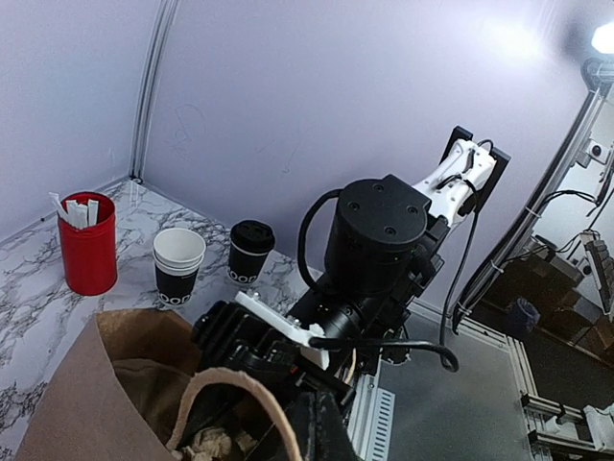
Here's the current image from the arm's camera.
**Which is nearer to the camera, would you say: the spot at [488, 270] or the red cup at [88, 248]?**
the red cup at [88, 248]

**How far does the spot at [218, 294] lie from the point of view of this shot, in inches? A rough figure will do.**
24 inches

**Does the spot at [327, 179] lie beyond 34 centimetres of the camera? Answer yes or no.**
yes

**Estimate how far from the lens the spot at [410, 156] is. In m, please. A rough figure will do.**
0.68 metres

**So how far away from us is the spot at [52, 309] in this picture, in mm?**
421 millimetres

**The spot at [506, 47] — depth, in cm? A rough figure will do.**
52 centimetres

